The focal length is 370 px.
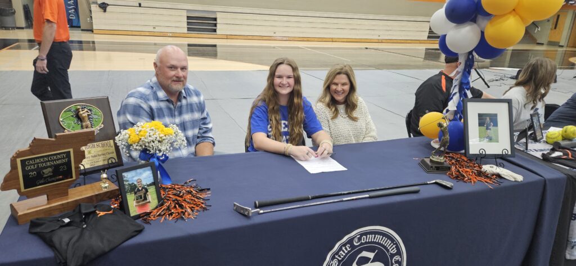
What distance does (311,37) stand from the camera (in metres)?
18.6

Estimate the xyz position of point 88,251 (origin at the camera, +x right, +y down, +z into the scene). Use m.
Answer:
(-0.65, 0.38, 1.19)

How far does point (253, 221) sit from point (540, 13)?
196 centimetres

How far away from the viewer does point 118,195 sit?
1.55m

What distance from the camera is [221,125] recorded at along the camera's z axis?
4.84 meters

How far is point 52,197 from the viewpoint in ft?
4.62

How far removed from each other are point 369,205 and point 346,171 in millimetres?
383

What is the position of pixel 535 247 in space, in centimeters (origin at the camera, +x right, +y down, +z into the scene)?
(139, 64, 205)

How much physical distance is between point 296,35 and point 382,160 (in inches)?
668

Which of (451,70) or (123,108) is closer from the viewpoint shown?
(123,108)

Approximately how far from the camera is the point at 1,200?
2721mm

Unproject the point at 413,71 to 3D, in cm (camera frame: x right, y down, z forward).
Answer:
(342, -168, 995)

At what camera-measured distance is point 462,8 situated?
7.07ft

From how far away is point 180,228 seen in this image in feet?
4.51

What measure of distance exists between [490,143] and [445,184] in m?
0.54

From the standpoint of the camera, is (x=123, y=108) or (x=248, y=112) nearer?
(x=123, y=108)

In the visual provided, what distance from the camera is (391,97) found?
6.80 metres

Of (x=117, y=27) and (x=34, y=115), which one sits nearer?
(x=34, y=115)

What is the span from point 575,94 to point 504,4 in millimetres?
1767

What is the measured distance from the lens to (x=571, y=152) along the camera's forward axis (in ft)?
7.50

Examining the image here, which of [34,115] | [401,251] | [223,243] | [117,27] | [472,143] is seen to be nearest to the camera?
[223,243]

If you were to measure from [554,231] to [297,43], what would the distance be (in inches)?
616

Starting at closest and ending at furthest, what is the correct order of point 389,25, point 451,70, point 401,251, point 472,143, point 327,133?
point 401,251, point 472,143, point 327,133, point 451,70, point 389,25
